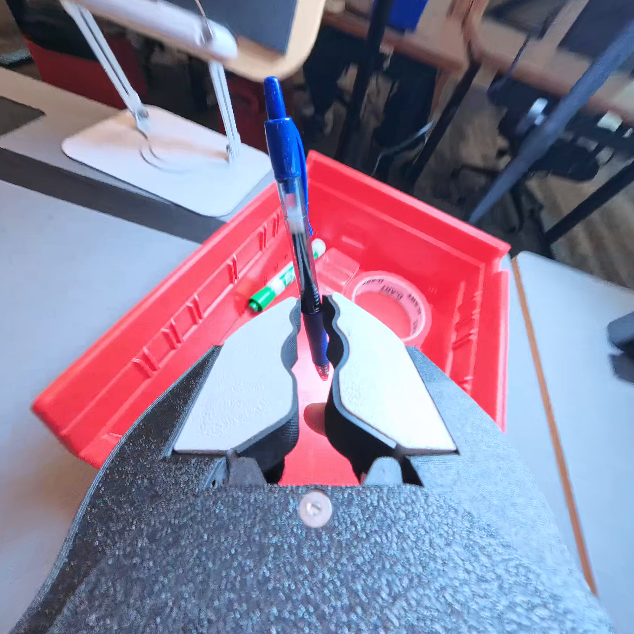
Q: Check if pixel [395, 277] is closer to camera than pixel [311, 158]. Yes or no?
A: no
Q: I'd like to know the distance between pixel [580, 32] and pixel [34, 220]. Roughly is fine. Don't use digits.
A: two hundred forty centimetres
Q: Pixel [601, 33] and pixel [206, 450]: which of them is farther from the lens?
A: pixel [601, 33]
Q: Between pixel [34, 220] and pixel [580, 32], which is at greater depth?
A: pixel [580, 32]
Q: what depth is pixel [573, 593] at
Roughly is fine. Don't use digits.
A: four centimetres
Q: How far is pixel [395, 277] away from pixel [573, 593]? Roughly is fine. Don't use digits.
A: twenty-eight centimetres
